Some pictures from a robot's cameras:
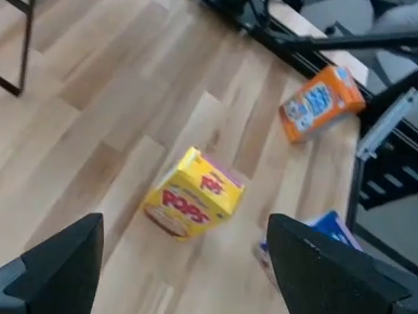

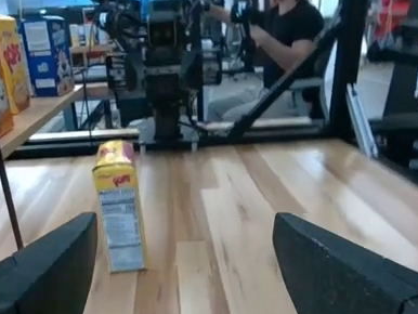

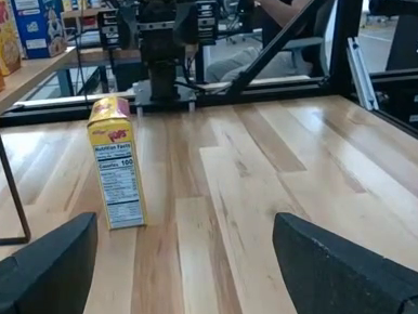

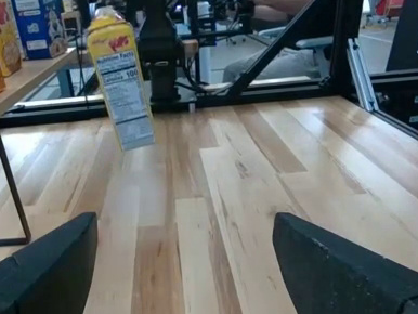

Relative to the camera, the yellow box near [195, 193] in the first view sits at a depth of 14 inches.
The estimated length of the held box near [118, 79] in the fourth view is 5 inches.
